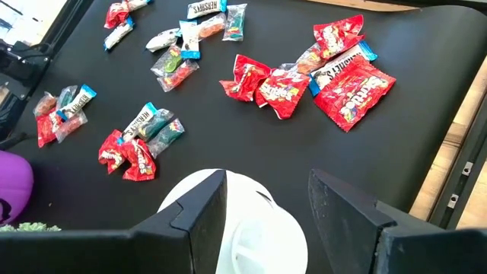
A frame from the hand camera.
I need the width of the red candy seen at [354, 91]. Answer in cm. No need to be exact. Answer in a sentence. It's about 8 cm across.
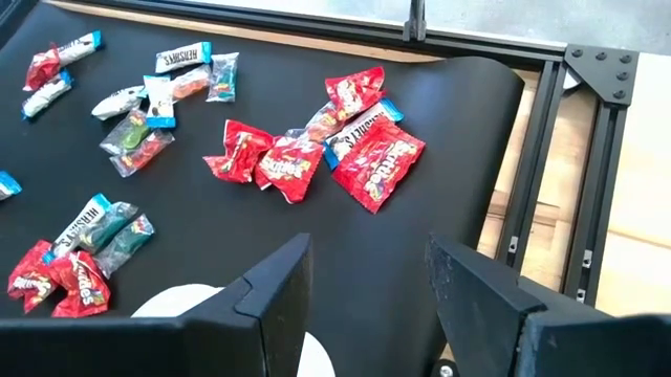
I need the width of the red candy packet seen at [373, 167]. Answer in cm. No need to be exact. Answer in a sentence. It's about 8 cm across.
